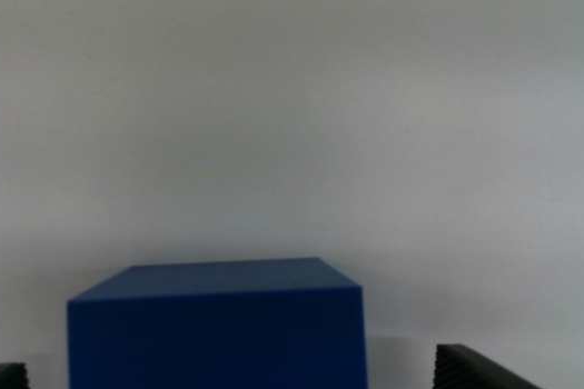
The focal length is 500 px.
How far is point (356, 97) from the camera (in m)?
0.138
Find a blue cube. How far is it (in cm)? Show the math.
Position in the image: (218, 331)
Opposite edges: (68, 329), (364, 329)
Span in the image = 364 - 68 = 296 px
True span ≈ 6.3 cm
Distance = focal length * true span / span in the image = 500 * 6.3 / 296 = 10.6 cm
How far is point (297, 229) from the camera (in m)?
0.140
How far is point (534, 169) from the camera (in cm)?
13.8
